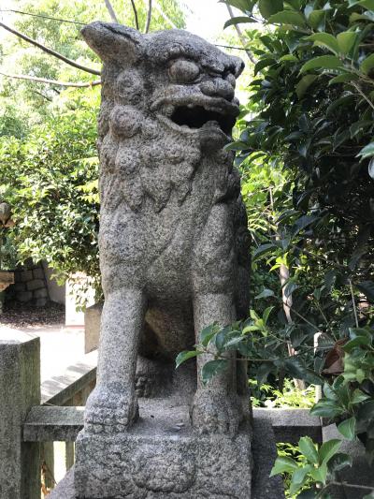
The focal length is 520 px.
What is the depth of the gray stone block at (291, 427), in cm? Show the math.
Edge pixels: (254, 417), (319, 418)
True size ≈ 31.6 cm
Apparent size = √((319 - 254)² + (418 - 417)²) = 65 px
Depth = focal length × true size / apparent size = 520 × 31.6 / 65 = 252.8 cm
